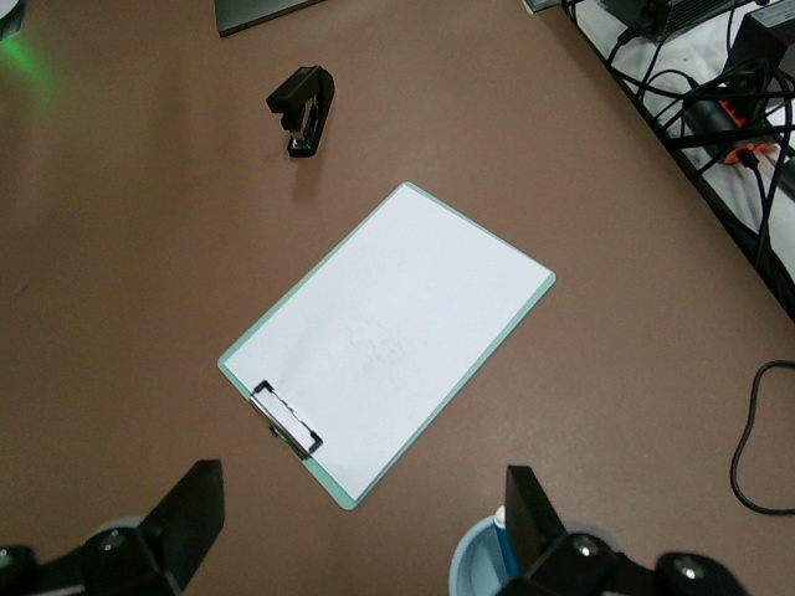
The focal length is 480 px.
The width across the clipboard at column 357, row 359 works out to 30.6 cm.
